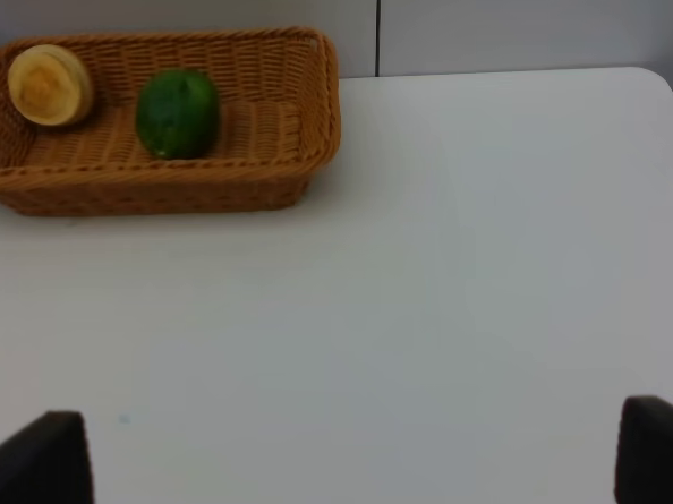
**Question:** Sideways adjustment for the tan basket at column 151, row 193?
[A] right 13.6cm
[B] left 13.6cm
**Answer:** [B] left 13.6cm

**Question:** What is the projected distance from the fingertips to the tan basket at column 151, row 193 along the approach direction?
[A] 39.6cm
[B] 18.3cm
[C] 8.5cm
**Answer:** [A] 39.6cm

